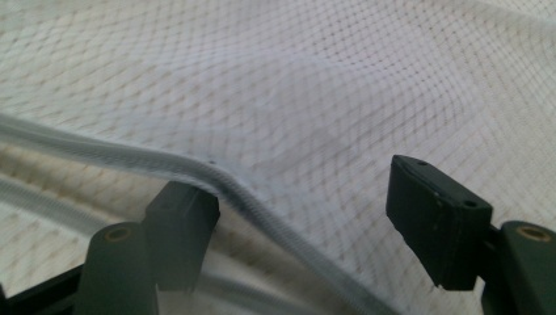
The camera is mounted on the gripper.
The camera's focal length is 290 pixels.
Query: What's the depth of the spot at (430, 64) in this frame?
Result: approximately 18.7 centimeters
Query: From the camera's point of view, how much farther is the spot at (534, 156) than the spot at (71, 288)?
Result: approximately 10.4 centimeters
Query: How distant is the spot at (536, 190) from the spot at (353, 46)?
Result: approximately 13.2 centimeters
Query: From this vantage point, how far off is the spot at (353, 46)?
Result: approximately 18.4 centimeters
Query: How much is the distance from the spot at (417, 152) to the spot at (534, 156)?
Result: approximately 7.2 centimeters
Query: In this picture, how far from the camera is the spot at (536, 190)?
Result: approximately 15.3 centimeters
